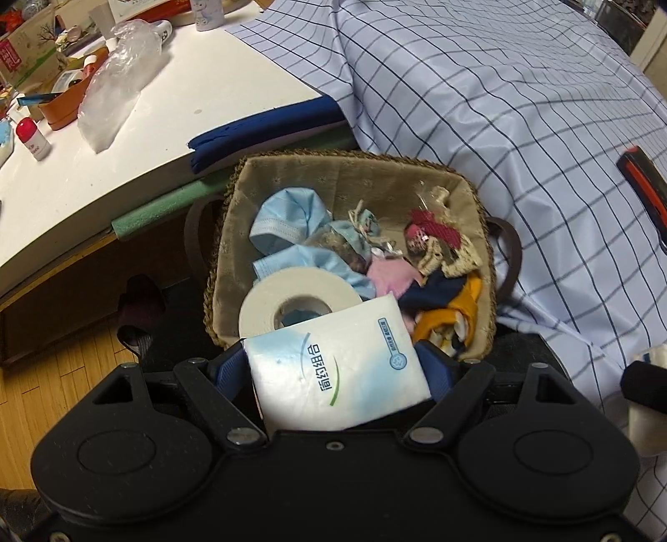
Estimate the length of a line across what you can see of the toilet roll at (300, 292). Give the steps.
Real size ≈ 8.0 cm
Edge pixels: (239, 311), (343, 279)
Size in pixels = √((343 - 239)² + (311 - 279)²) = 109 px
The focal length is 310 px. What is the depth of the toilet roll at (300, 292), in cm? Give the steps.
Distance from the camera = focal length × real size / size in pixels = 310 × 8.0 / 109 = 22.8 cm
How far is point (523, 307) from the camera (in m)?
0.235
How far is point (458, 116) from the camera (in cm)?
26.5
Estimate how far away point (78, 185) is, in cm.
29.4
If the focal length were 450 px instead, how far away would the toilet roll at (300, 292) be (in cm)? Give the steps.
Distance from the camera = focal length × real size / size in pixels = 450 × 8.0 / 109 = 33.0 cm
